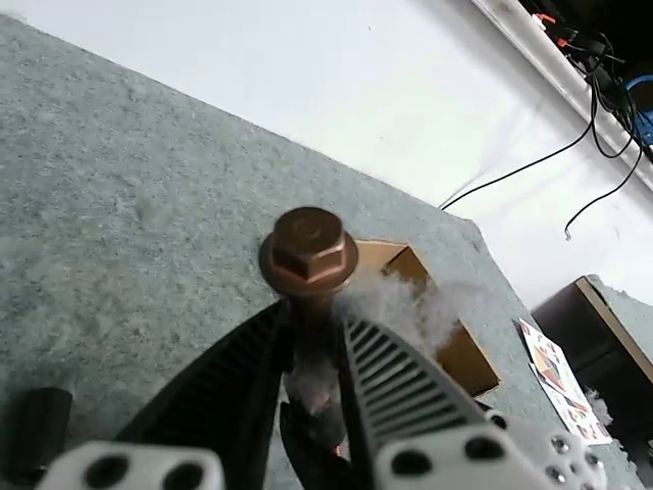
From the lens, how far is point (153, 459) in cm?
7.2

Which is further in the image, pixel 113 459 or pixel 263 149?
pixel 263 149

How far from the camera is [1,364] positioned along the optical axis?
0.198 metres

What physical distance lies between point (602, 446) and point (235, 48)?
57.0cm

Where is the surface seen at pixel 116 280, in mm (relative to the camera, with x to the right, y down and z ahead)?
(-118, 19, 261)

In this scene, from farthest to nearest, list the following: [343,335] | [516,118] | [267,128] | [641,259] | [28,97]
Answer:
[641,259] > [516,118] > [267,128] > [28,97] > [343,335]

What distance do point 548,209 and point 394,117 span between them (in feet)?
1.394

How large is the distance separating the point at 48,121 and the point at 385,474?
333 millimetres

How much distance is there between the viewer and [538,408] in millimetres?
469

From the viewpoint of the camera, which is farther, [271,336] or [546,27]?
[546,27]

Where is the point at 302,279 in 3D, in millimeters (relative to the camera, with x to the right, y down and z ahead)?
(-5, 7, 97)

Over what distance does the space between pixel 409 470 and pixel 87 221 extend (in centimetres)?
26.1

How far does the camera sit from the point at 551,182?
775mm

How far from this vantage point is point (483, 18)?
50.4 cm

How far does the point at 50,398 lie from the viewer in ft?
0.629

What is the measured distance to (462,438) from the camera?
0.077 metres

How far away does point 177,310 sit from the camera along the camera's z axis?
0.892 ft

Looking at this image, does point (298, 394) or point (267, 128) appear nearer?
point (298, 394)

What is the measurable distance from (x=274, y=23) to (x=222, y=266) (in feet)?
0.829

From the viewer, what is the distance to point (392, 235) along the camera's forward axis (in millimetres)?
529

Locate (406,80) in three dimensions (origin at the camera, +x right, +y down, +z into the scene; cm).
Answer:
(9.4, -19.4, 53.8)

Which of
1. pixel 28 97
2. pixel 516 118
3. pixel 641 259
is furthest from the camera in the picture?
pixel 641 259

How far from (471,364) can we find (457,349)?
0.68 inches
